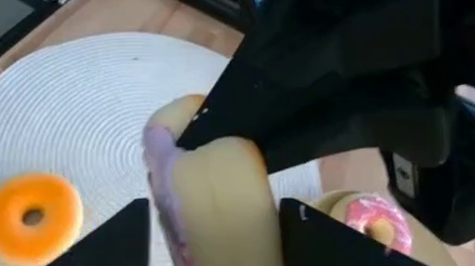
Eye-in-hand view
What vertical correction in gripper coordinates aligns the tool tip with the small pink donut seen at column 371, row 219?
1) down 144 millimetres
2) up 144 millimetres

1

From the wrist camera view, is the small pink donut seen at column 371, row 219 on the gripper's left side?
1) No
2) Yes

1

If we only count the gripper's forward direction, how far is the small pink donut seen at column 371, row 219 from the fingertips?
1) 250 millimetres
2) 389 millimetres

1

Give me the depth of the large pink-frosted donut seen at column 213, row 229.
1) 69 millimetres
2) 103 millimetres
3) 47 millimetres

2

